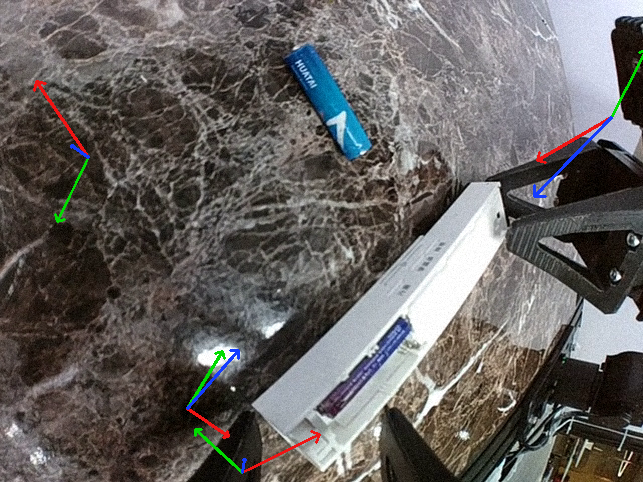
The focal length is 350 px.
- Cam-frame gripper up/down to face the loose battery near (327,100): up
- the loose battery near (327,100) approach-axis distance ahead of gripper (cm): 5.3
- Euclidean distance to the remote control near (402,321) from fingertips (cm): 4.6
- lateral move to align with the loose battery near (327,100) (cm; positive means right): 0.2
